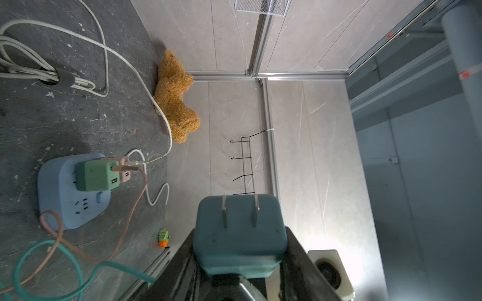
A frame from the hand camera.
how far do the fingers have to go forward to get to the blue charging hub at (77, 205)
In millimetres, please. Format: JSON Answer: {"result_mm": 116}
How long is a straight line from the fingertips to the green adapter? In millimetres, please. Format: JSON Answer: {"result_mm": 254}
am i left of the blue charging hub
Format: JSON Answer: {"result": false}
